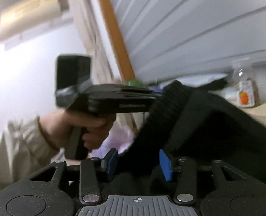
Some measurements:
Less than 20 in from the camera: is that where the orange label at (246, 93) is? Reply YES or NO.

YES.

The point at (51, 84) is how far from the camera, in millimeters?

It's 1416 mm away.

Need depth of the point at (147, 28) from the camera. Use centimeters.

Roughly 62.1 cm.

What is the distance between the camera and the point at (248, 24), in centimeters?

It's roughly 22.7 cm from the lens.

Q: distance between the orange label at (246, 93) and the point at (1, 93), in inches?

Best guess: 75.9 in.

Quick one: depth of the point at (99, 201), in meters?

Looks like 0.053 m.

